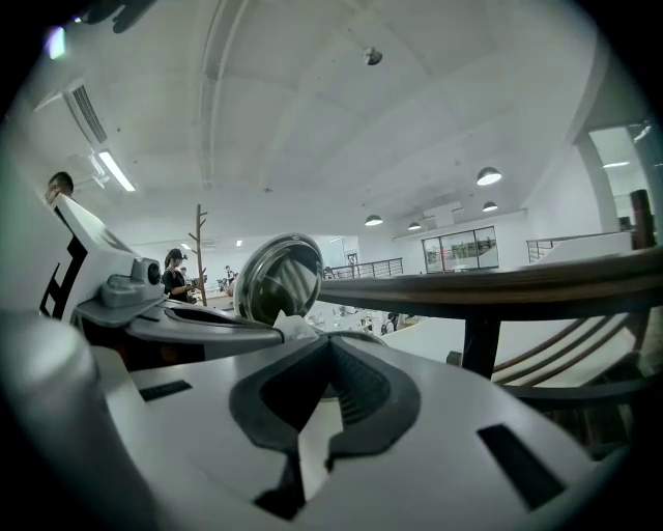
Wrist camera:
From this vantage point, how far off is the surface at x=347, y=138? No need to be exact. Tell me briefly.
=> Depth: 2.7 m.
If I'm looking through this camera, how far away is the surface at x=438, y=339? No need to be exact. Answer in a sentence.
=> The depth is 1.5 m.
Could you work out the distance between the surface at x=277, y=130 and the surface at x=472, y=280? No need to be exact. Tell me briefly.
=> Roughly 3.5 m.
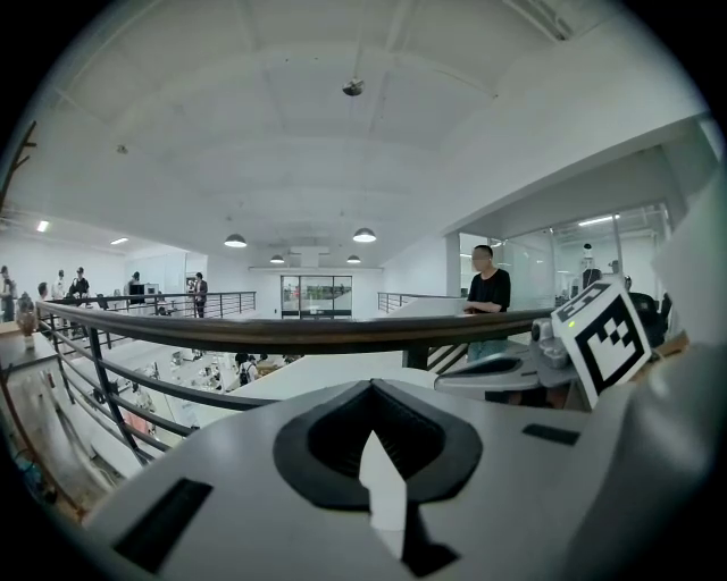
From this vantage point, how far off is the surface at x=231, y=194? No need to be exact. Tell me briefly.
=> Depth: 3.0 m.
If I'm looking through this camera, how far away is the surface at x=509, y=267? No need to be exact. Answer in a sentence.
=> The depth is 3.2 m.
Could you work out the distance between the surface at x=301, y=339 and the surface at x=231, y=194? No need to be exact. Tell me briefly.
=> Roughly 4.6 m.
